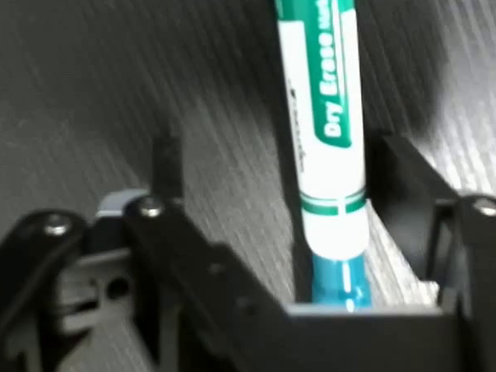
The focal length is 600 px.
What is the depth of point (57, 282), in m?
0.105
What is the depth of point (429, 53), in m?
0.161
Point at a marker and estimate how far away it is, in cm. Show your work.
Location: (322, 81)
Endpoints: (286, 94), (360, 89)
Size in pixels = √((360 - 286)² + (94 - 89)²) = 74 px
Actual size ≈ 1.8 cm
Distance = focal length · actual size / size in pixels = 600 · 1.8 / 74 = 14.6 cm
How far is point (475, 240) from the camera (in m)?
0.106
